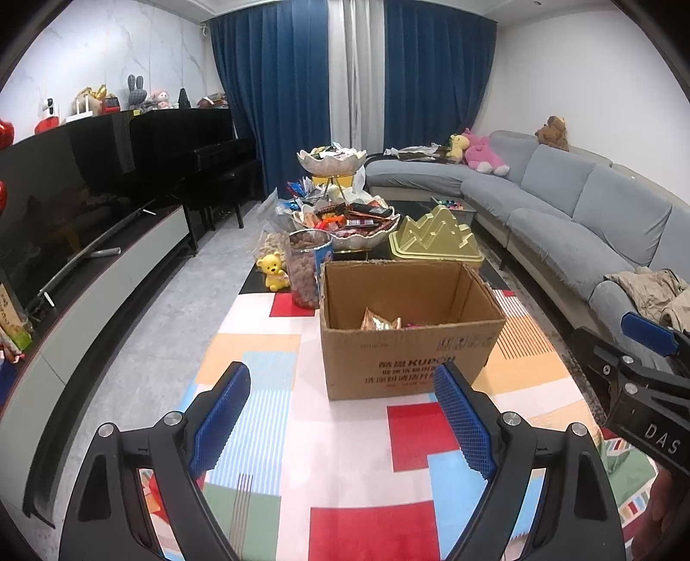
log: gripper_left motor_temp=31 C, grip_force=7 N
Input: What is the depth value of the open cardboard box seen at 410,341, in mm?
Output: Depth: 291 mm.
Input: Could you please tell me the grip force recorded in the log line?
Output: 7 N
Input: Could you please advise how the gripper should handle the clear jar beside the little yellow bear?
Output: Grip it gently around its sides and keep it upright so the contents don't spill.
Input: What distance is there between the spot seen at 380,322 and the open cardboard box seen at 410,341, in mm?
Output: Somewhere around 139 mm.
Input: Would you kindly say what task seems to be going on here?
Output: Someone seems to be using grippers to move items into or out of a container on the table.
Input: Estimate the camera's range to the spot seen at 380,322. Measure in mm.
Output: It's 429 mm away.
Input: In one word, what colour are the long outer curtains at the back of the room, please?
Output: Blue
